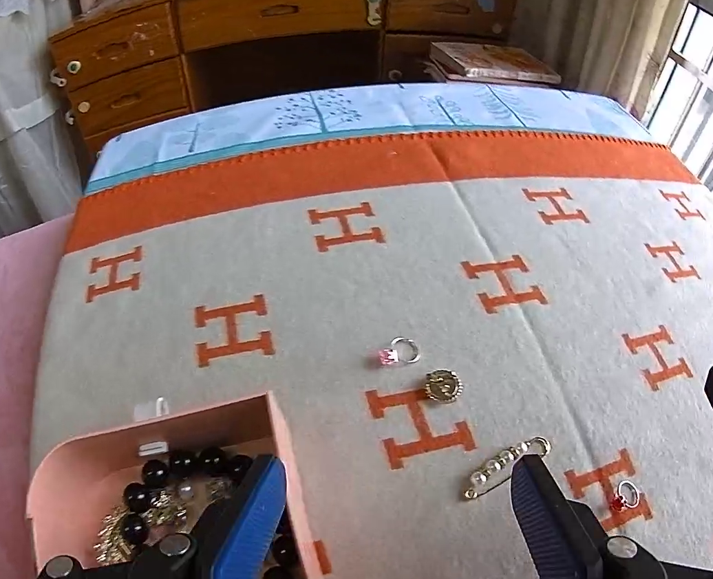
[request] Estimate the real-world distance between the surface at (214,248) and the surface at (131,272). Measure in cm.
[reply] roughly 6.5 centimetres
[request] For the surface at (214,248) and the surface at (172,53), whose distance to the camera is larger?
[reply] the surface at (172,53)
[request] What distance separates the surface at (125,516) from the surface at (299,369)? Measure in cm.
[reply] roughly 12.2 centimetres
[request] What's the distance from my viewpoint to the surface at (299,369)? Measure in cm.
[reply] roughly 22.7 centimetres
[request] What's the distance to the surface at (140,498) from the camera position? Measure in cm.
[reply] roughly 16.3 centimetres
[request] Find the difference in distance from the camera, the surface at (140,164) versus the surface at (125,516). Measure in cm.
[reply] roughly 20.8 centimetres
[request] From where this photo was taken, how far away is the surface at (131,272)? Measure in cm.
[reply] roughly 27.5 centimetres
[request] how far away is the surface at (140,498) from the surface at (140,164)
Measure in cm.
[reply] roughly 31.9 centimetres
